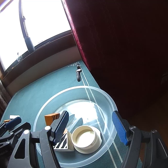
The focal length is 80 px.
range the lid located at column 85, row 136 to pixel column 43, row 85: 42 cm.
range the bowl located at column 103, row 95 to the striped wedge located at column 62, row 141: 15 cm.
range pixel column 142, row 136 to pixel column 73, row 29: 57 cm.
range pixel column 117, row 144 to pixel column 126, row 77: 47 cm.
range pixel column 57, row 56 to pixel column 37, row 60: 20 cm.
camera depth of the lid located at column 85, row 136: 14 cm.
